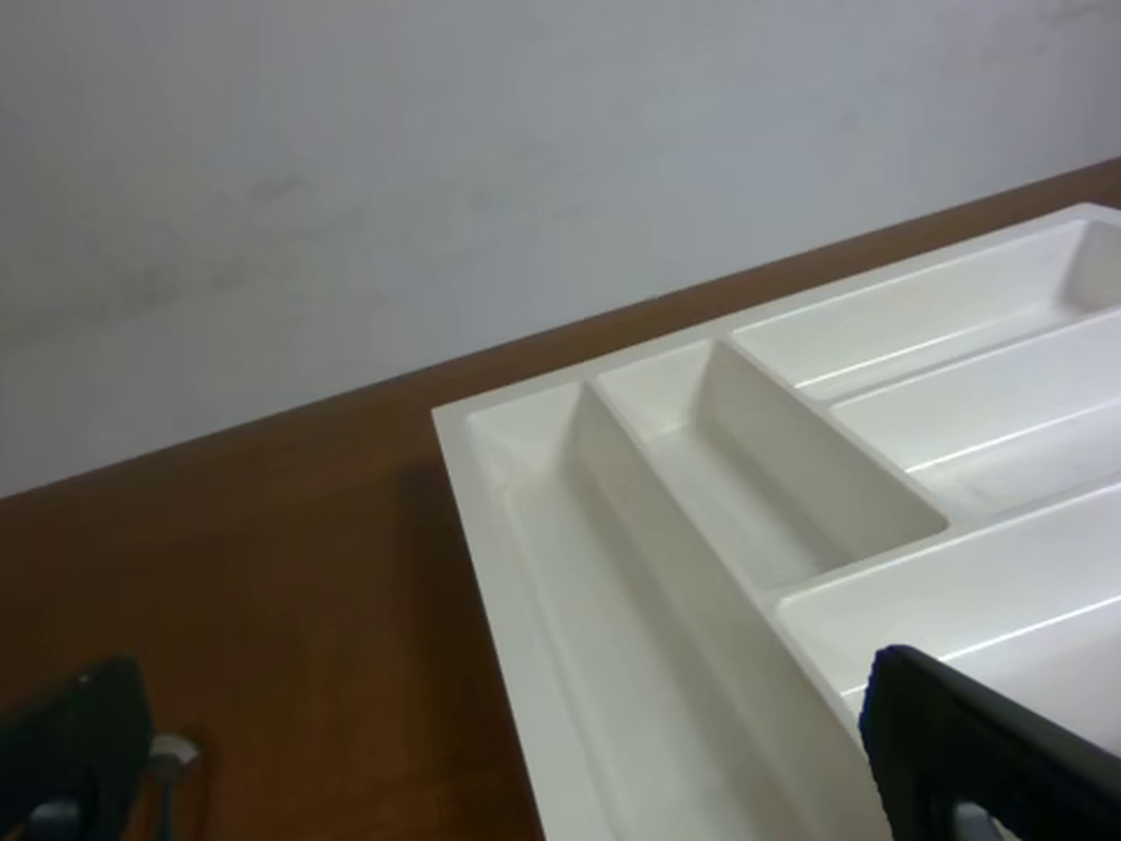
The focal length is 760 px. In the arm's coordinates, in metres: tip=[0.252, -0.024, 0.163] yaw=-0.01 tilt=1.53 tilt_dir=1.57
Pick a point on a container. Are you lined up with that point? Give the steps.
Container: pixel (883, 468)
Going straight down, the gripper lands: below the picture
Gap right in the picture ≈ 0.128 m
Gap up in the picture ≈ 0.194 m
Picture right, in the arm's axes = (cos(yaw), sin(yaw)) = (cos(-0.01), sin(-0.01)) = (1.000, -0.010)
Picture up, in the arm's axes = (-sin(yaw), cos(yaw)) = (0.010, 1.000)
Move = gap right · picture right + gap up · picture up = 0.128 · (1.000, -0.010) + 0.194 · (0.010, 1.000) = (0.130, 0.193) m
Goal = tip + move = (0.252, -0.024) + (0.130, 0.193) = (0.382, 0.169) m
Length of the move = √(0.130² + 0.193²) = 0.233 m
Lined up (within 0.02 m)? 0.233 ≥ 0.02, so no
